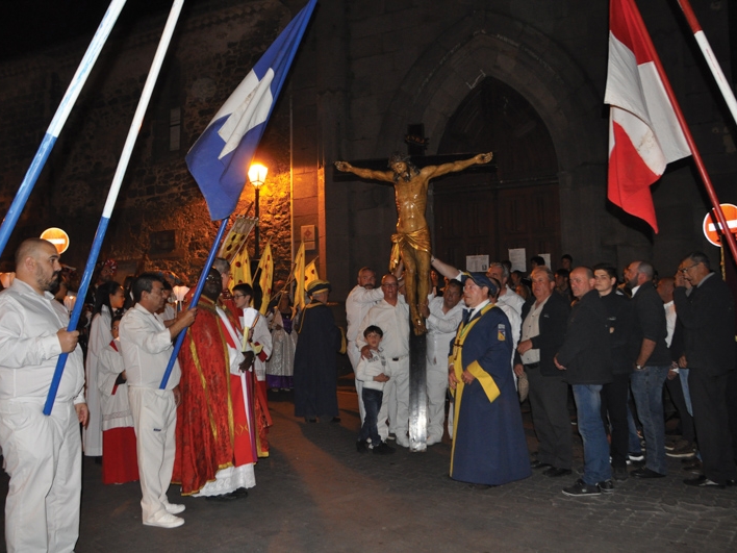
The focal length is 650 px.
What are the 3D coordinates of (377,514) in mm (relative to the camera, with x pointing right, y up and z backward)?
(71, -1906, -5156)

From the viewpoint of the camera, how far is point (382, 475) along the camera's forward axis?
637cm

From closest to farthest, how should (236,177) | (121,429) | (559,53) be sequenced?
(236,177)
(121,429)
(559,53)

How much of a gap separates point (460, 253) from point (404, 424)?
260 inches

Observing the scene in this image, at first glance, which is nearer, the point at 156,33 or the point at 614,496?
the point at 614,496

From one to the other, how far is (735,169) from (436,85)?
579cm

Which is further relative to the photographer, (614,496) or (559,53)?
(559,53)

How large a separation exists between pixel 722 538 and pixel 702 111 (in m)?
8.87

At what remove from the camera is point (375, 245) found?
13523 mm

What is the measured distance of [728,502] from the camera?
5.29 meters

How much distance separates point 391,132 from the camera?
13.5 m

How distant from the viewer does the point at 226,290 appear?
7.30 m

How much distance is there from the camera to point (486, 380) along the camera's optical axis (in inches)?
230

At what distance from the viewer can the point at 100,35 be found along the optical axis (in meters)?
3.23

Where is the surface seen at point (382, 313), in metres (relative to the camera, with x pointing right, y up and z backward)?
(0.17, -0.45, -7.81)

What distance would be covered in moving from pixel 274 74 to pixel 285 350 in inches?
291

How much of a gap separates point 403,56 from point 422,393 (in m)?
8.61

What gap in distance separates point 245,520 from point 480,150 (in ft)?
34.1

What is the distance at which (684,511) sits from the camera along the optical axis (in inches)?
200

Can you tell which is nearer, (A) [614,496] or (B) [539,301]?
(A) [614,496]

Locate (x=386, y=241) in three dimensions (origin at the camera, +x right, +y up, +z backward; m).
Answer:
(0.38, 0.74, -13.48)

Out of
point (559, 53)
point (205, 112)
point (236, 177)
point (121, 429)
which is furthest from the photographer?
point (205, 112)

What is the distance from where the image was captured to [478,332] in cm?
597
